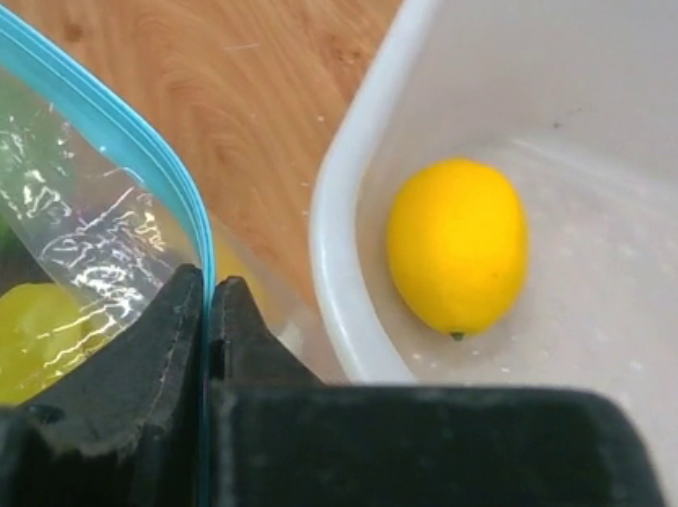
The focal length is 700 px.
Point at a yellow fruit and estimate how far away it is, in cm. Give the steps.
Position in the image: (459, 226)
Endpoints: (448, 161), (467, 334)
Span in pixels = √((467 − 448)² + (334 − 161)²) = 174 px
Actual span ≈ 8.0 cm
Depth = focal length × actual span ÷ span in pixels = 700 × 8.0 ÷ 174 = 32.2 cm
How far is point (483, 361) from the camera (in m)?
0.340
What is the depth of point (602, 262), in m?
0.373
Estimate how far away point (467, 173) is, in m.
0.326
